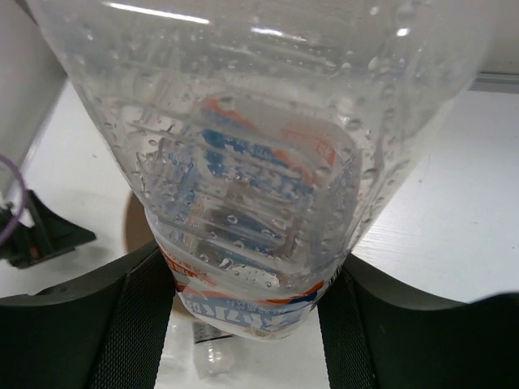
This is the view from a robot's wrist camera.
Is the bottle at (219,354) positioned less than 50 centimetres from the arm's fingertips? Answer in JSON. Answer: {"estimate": true}
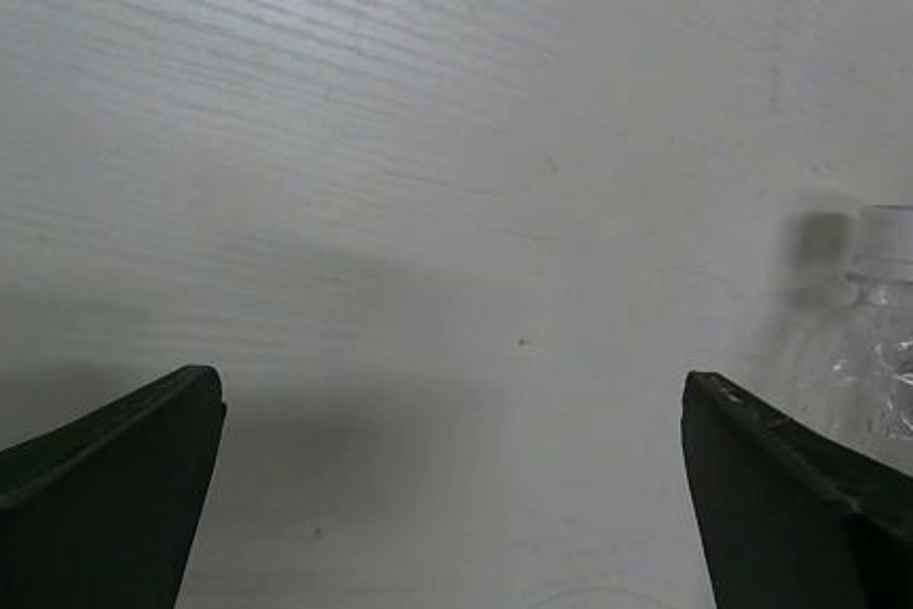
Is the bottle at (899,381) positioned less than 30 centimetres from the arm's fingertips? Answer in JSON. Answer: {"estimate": true}
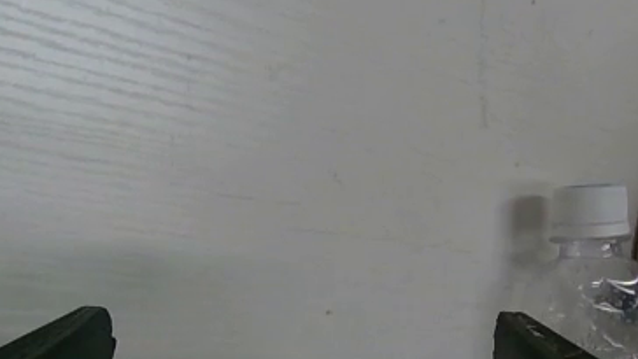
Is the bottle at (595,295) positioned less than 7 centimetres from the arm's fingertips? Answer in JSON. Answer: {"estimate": false}
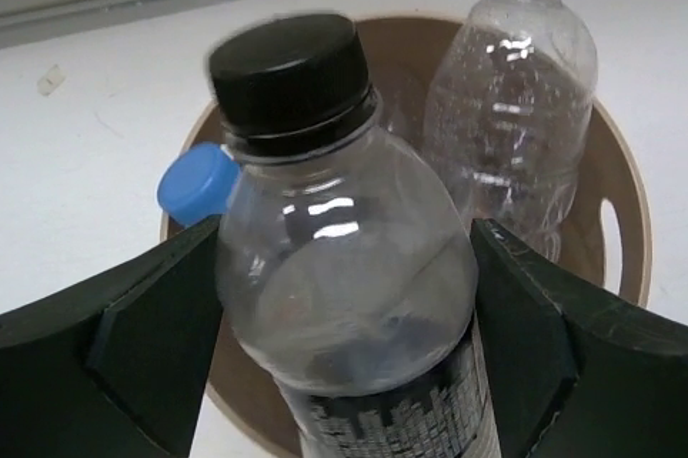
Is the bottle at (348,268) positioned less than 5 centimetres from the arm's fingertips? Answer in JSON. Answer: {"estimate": true}
